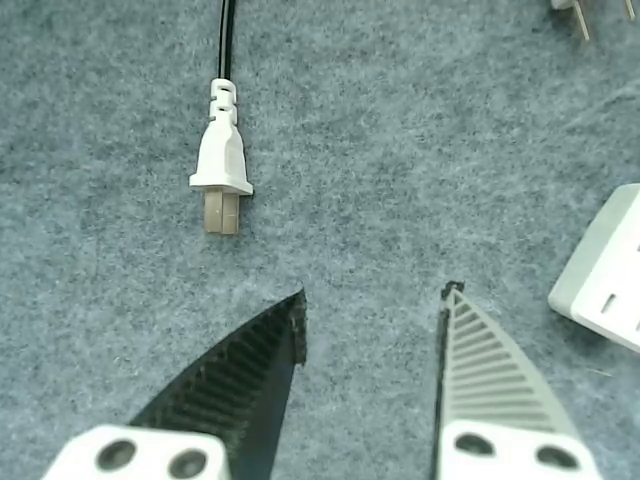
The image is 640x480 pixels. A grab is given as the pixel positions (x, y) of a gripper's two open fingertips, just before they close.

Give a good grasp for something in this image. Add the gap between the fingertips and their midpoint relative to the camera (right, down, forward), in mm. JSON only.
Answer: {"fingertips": [[170, 169], [277, 151]], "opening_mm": 39, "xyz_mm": [-34, -28, 159]}

